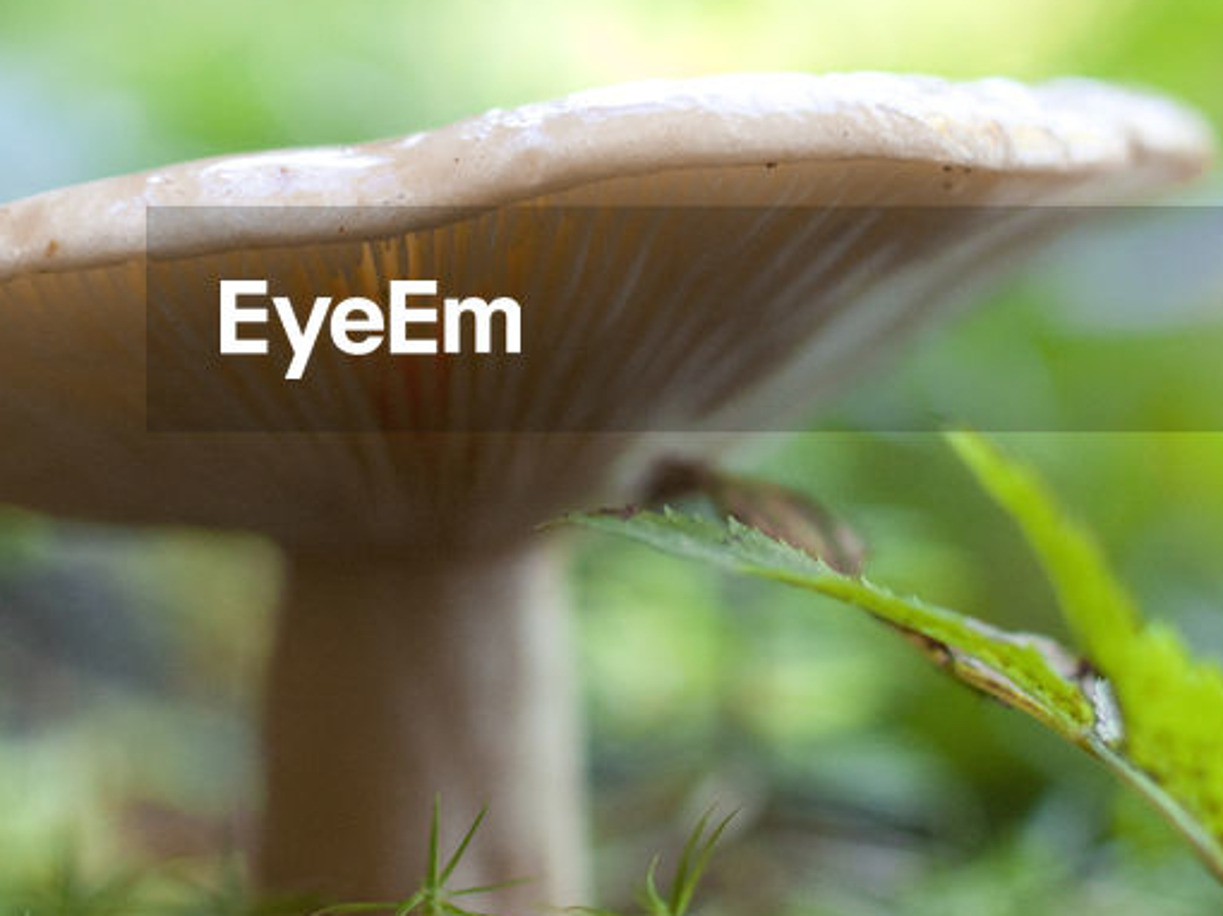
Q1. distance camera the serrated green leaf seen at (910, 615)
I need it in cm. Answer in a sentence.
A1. Measured from the camera, the serrated green leaf seen at (910, 615) is 9.0 cm away.

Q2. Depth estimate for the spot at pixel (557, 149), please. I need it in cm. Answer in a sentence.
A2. The camera is separated from the spot at pixel (557, 149) by 9.1 cm.

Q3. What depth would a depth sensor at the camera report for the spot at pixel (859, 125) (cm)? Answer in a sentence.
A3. The scene depth at the spot at pixel (859, 125) is 9.4 cm.

